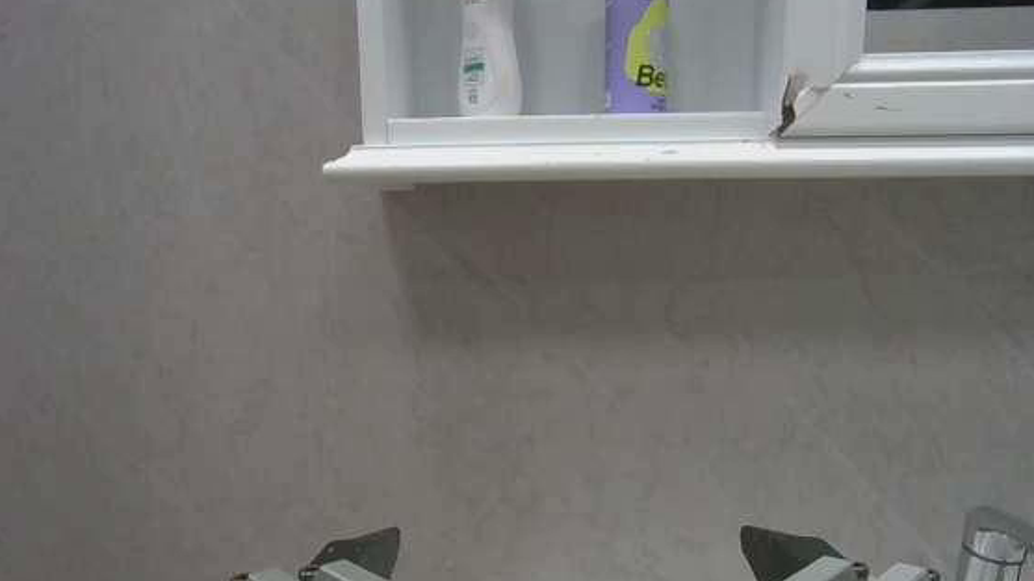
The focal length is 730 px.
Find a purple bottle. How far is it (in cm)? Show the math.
Pixel: (639, 26)
Opposite edges: (606, 24), (667, 24)
Apparent size = 667 - 606 = 61 px
Actual size ≈ 4.2 cm
Depth = focal length × actual size / apparent size = 730 × 4.2 / 61 = 50.3 cm
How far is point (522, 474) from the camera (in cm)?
64.6
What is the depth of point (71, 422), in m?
0.679
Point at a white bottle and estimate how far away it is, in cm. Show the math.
Pixel: (487, 23)
Opposite edges: (459, 17), (513, 17)
Apparent size = 513 - 459 = 54 px
Actual size ≈ 3.8 cm
Depth = focal length × actual size / apparent size = 730 × 3.8 / 54 = 51.4 cm
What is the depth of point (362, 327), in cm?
63.4
